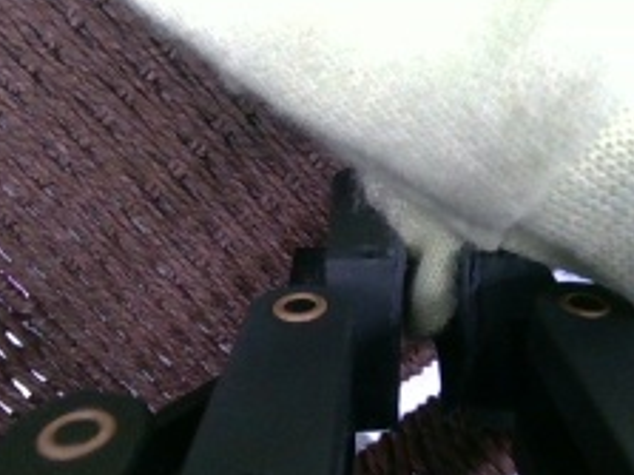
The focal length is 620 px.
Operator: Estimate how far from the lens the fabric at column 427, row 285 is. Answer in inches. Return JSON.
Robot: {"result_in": 3.7}
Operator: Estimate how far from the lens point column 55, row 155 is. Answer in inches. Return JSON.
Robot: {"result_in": 8.5}
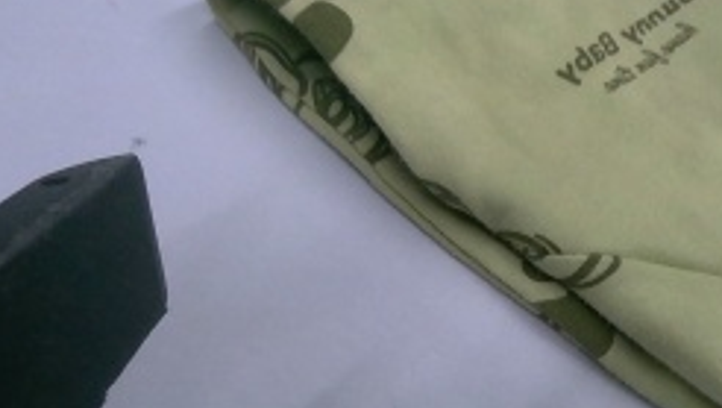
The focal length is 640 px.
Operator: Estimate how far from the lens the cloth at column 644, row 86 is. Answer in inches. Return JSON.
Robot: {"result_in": 6.4}
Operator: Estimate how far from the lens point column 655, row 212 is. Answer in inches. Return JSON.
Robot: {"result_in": 5.6}
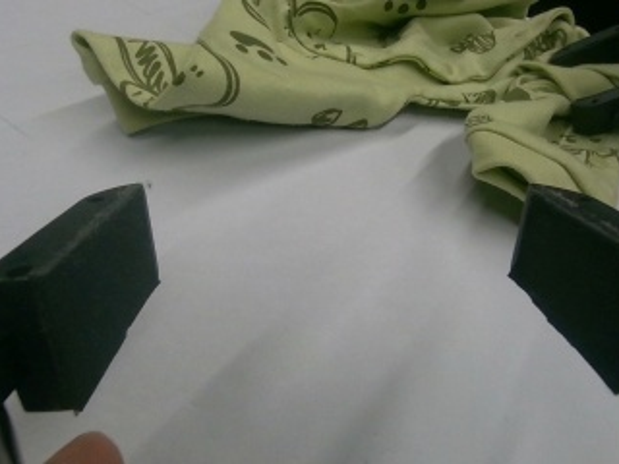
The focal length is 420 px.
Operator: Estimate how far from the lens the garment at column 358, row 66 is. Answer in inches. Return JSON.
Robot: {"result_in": 9.7}
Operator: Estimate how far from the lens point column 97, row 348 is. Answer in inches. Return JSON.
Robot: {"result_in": 3.0}
